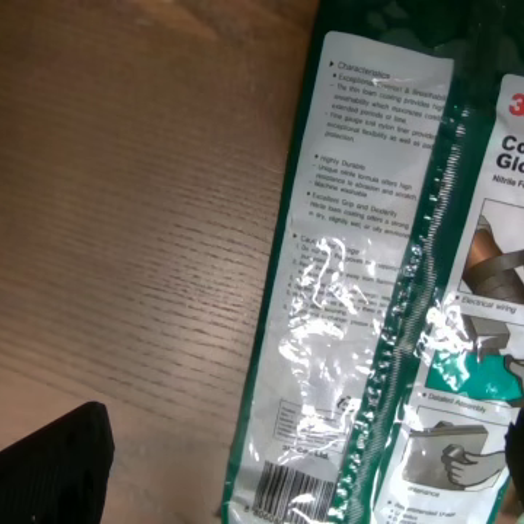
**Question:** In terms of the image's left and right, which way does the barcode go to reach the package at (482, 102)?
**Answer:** right

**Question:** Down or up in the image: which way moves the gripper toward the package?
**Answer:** up

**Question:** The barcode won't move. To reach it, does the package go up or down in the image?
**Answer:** down

